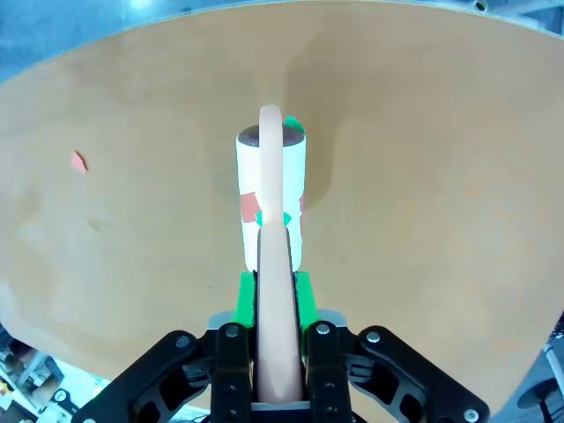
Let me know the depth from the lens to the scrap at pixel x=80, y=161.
approx. 33.2 cm
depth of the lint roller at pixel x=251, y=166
approx. 17.2 cm
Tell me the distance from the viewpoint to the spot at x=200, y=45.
approx. 25.9 cm
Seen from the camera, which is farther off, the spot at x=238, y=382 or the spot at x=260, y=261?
the spot at x=260, y=261
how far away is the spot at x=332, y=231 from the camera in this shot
approx. 31.4 cm
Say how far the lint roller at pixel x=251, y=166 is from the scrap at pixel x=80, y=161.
approx. 28.3 cm
